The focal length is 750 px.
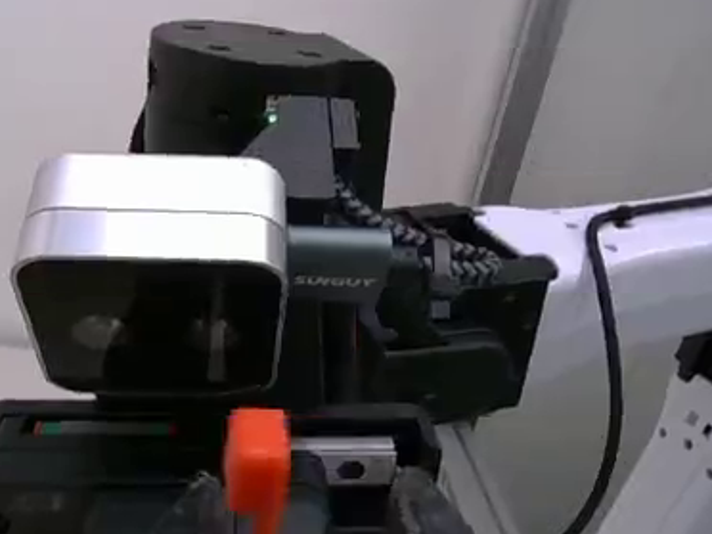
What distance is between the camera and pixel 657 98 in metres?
0.92

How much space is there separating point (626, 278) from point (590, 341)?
30 mm

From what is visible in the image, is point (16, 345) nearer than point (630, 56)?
No

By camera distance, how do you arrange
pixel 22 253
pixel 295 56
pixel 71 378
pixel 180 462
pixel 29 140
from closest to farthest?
pixel 22 253 → pixel 71 378 → pixel 180 462 → pixel 295 56 → pixel 29 140

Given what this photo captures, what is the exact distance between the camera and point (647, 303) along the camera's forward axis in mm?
323

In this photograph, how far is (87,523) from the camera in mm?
143

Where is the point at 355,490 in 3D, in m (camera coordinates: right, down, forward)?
(0.000, 0.051, 0.172)

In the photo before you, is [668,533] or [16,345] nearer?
[668,533]

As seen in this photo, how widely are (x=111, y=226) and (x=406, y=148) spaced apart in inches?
32.72

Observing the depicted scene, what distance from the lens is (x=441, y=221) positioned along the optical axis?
11.89 inches

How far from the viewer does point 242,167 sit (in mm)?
124

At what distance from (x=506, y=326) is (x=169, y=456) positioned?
0.15 meters

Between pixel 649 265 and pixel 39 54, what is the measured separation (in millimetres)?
728

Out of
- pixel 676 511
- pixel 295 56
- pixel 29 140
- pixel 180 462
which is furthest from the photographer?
pixel 29 140

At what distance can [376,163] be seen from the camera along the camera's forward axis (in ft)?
0.75

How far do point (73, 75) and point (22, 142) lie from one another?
10.4cm

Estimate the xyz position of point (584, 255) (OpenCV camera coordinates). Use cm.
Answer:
(9.0, -0.5, 30.2)

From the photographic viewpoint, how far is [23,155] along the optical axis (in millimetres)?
857

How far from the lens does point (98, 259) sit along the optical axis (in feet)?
0.36

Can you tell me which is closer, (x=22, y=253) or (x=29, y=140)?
(x=22, y=253)

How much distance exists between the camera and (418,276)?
0.786 feet

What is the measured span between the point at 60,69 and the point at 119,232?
799 millimetres

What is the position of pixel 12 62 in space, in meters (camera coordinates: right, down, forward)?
(-0.387, -0.231, 0.808)
